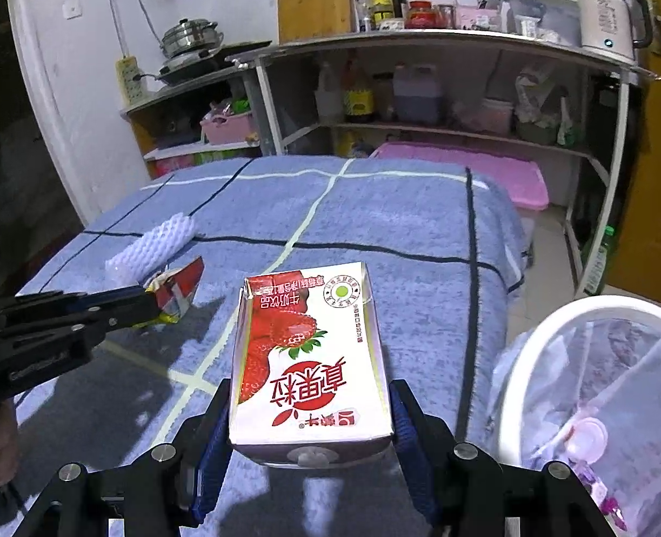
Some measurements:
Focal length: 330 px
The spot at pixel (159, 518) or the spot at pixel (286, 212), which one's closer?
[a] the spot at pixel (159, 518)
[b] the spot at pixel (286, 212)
[a]
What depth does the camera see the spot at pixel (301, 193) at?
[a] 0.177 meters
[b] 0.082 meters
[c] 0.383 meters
[c]
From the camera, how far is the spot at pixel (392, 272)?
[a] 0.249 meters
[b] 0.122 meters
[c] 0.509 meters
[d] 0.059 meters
[a]
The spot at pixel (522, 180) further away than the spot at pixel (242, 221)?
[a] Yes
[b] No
[a]
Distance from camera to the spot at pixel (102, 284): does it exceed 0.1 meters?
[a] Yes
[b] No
[a]
